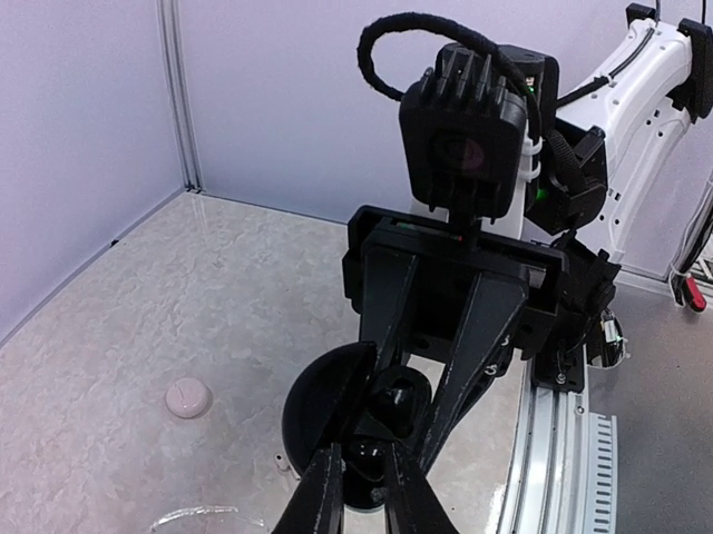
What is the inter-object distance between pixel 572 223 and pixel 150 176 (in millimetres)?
779

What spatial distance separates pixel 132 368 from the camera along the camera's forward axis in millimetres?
431

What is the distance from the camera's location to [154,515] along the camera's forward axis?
0.964 ft

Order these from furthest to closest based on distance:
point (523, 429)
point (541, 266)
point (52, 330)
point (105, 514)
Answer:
point (52, 330) > point (523, 429) > point (105, 514) > point (541, 266)

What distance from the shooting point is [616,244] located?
0.355 metres

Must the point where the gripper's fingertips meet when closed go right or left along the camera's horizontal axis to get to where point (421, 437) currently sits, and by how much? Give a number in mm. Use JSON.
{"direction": "right", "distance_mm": 18}

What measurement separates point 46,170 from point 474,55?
2.223 ft

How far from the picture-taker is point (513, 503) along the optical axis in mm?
316

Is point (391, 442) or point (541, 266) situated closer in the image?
point (391, 442)

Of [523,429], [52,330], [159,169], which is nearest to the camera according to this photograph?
[523,429]

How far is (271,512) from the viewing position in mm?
312

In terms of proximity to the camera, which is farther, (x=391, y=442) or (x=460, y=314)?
(x=460, y=314)

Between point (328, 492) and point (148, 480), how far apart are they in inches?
14.51

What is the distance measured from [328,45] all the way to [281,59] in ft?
0.314

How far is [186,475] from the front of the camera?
1.093 ft

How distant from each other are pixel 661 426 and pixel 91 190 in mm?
954

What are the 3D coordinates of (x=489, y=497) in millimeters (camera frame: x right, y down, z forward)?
(128, 224, 323)

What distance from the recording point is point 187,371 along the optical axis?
436 mm

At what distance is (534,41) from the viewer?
1.528 feet

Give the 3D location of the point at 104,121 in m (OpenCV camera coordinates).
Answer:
(-0.459, -0.265, 0.576)

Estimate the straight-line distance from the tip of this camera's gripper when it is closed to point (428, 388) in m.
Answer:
0.033

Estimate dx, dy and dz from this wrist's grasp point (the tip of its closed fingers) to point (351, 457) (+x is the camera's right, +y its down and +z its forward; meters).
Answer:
(-0.003, 0.001, 0.004)

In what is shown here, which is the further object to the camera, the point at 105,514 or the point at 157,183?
the point at 157,183

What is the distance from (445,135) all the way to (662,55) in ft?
0.976

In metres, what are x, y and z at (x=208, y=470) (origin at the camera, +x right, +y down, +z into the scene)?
(-0.150, 0.203, 0.341)

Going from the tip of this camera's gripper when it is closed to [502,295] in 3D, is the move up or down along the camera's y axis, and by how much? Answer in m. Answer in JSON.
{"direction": "up", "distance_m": 0.041}

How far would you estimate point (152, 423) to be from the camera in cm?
37.6
